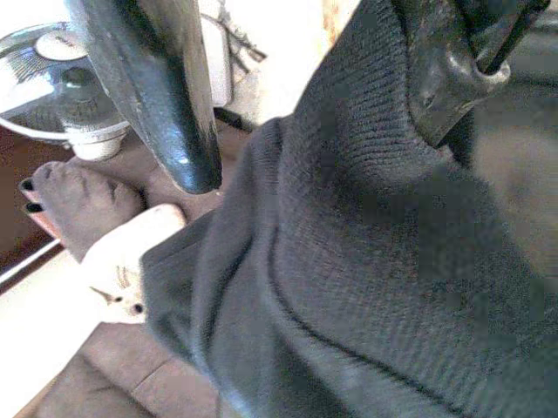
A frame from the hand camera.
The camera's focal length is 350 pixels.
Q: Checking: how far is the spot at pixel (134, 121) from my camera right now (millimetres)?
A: Approx. 71 mm
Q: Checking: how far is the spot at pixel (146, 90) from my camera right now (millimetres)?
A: Approx. 62 mm
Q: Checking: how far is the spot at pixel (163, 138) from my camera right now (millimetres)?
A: Approx. 70 mm
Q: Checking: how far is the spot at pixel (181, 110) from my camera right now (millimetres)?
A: Approx. 65 mm
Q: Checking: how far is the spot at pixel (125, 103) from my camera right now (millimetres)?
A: Approx. 67 mm
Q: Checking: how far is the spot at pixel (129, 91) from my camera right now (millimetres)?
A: Approx. 63 mm
